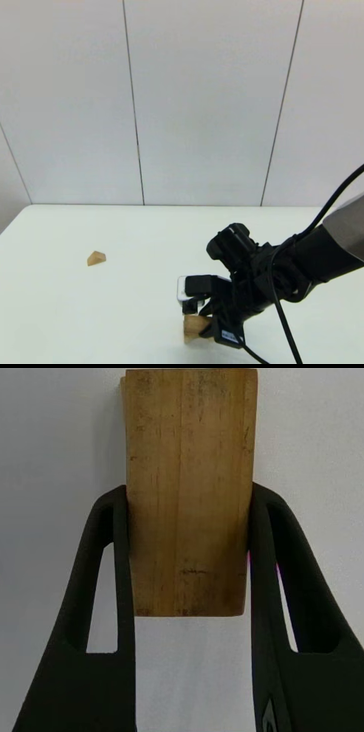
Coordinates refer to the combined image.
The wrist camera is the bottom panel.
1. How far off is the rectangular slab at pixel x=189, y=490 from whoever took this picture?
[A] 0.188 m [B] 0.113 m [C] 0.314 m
[B]
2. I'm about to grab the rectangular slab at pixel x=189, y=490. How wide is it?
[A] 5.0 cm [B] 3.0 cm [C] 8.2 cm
[B]
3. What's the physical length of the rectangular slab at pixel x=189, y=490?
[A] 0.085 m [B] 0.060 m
[B]
